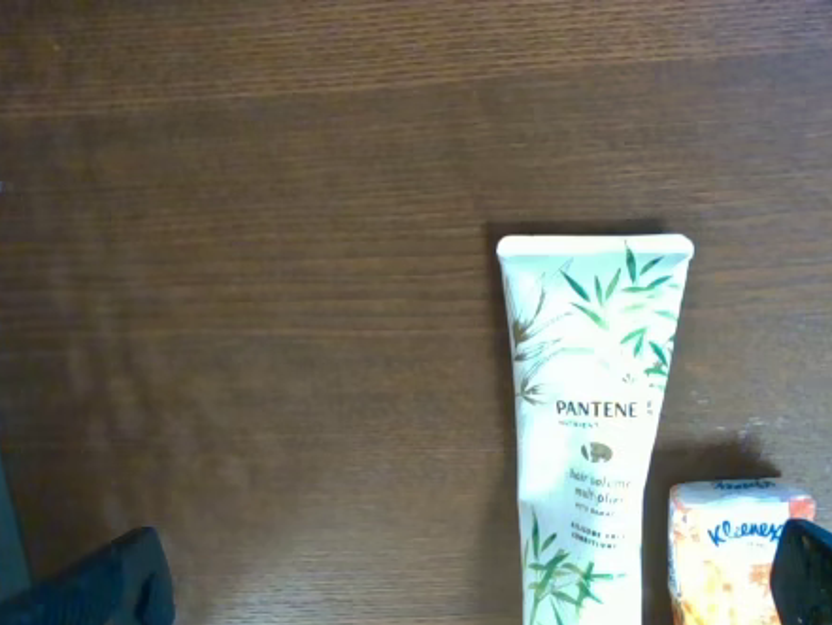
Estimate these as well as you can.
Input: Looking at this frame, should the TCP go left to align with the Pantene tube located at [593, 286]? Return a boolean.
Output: False
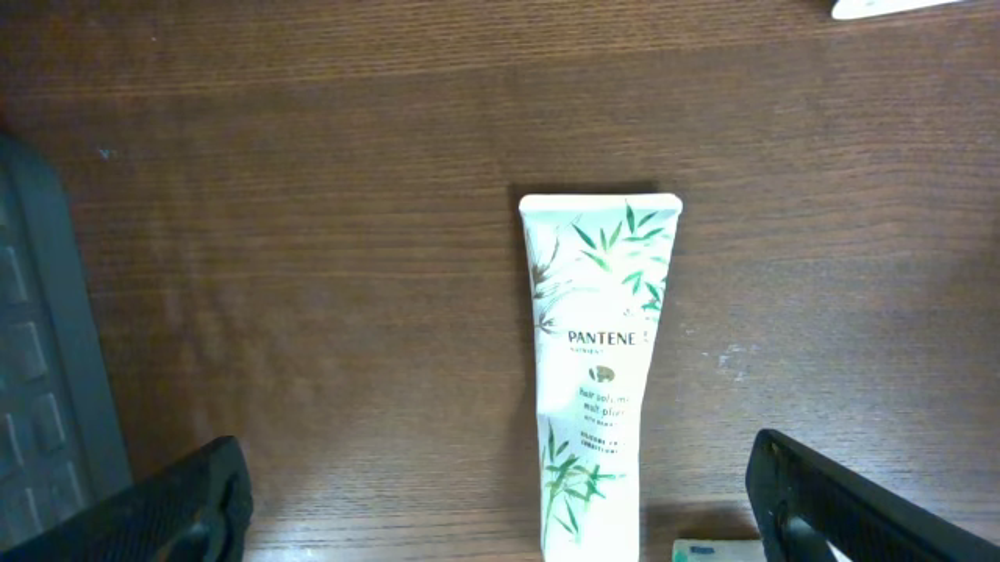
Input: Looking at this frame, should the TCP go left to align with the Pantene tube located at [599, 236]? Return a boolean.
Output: False
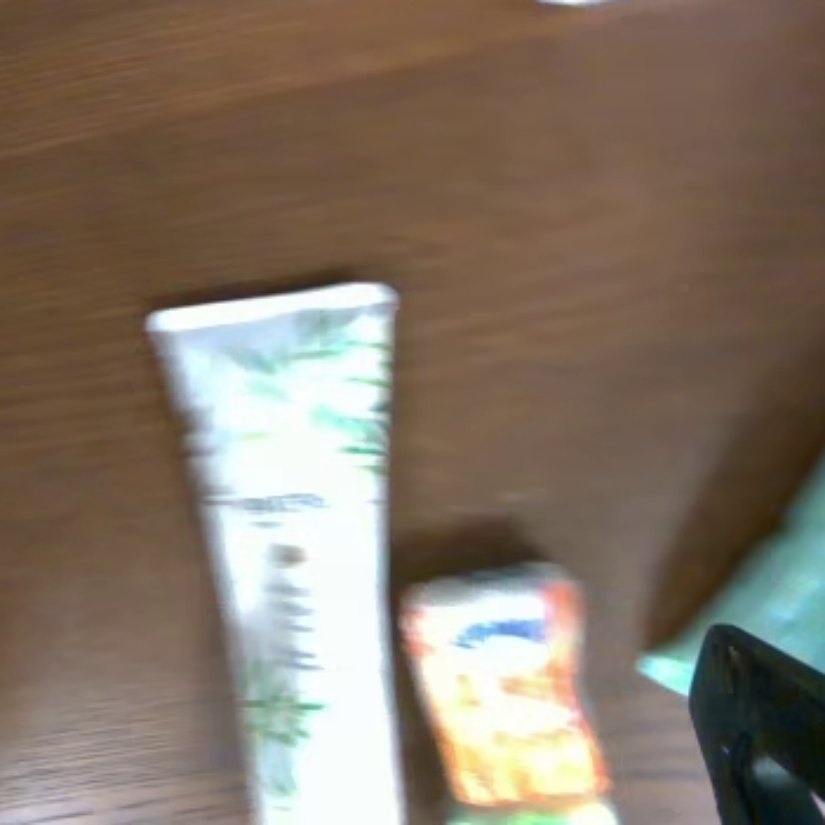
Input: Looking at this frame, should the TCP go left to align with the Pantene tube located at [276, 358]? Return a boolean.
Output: True
